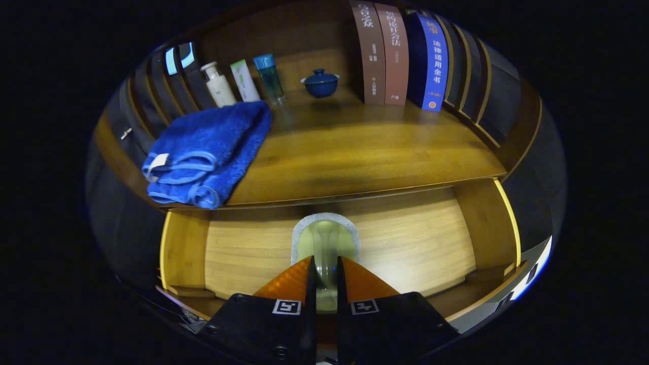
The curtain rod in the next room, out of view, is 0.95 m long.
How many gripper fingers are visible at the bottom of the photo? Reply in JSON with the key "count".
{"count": 2}
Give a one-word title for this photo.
Drawer
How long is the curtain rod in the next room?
The curtain rod in the next room is 0.95 m long.
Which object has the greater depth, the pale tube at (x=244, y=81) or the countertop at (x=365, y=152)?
The pale tube is further.
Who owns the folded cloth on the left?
I can't tell from the photo who owns the folded cloth.
